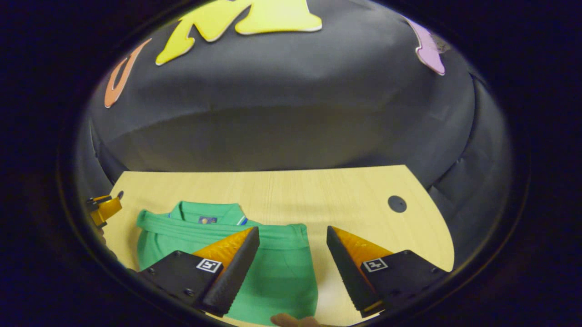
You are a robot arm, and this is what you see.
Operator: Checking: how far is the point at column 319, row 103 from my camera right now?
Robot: 24.1 centimeters
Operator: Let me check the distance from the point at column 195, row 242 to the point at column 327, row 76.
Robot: 40.6 centimeters
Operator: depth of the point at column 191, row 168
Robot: 33.1 centimeters
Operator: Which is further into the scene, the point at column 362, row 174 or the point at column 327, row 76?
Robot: The point at column 362, row 174
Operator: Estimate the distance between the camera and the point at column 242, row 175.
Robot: 34.5 centimeters
